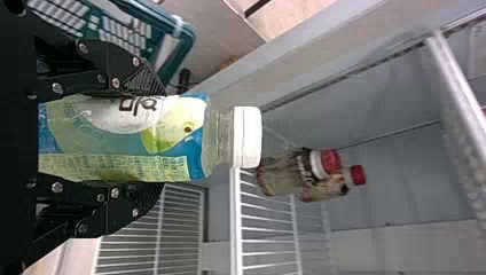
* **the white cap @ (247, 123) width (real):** 1.8 cm.
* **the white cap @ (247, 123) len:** 4.0 cm.
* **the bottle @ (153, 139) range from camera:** 14.1 cm.
